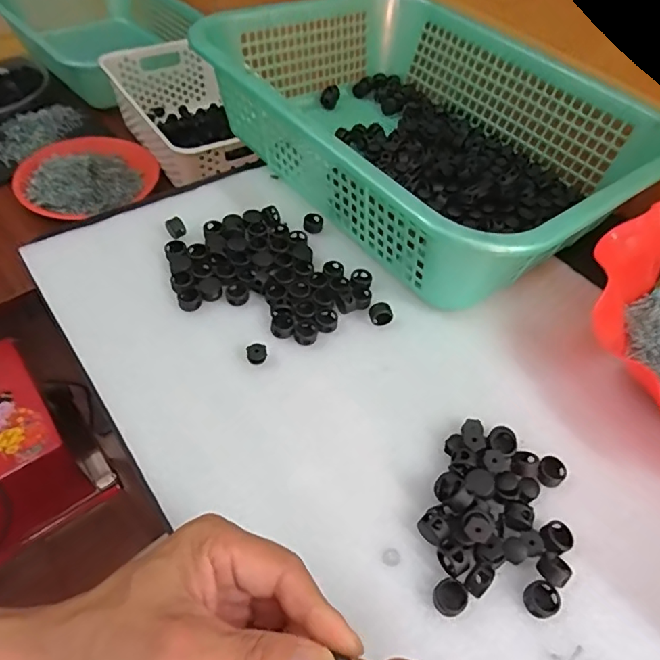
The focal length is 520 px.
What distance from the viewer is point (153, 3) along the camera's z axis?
3.848 ft

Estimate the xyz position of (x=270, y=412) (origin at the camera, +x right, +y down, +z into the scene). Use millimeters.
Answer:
(-39, 54, 348)

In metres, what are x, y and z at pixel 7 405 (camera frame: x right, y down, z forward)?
(-0.403, 0.094, 0.670)

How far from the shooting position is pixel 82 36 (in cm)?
112.5

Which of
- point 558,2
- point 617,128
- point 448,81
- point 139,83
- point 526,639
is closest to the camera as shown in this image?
point 526,639

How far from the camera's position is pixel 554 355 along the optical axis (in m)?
0.387

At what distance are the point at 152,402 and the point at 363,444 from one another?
0.460ft

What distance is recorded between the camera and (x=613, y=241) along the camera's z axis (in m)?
0.382

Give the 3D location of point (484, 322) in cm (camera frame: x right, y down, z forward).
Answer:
(12.0, -0.6, 40.0)

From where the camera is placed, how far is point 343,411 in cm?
35.0

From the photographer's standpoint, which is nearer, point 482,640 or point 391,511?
point 482,640

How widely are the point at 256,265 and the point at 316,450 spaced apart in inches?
6.32

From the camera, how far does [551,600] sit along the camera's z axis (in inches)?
10.99

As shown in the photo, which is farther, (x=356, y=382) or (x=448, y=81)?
(x=448, y=81)

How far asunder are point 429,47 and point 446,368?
0.425 m

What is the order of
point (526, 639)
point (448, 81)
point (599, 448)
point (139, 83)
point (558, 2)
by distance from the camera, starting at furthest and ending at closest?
point (139, 83)
point (448, 81)
point (558, 2)
point (599, 448)
point (526, 639)

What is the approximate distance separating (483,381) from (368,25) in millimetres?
456

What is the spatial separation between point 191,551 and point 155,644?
0.038m

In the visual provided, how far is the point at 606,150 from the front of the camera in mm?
485

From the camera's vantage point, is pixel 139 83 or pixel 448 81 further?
pixel 139 83

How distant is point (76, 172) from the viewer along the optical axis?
72.9 cm

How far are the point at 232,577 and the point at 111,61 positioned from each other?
87.3 cm

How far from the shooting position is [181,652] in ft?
0.642
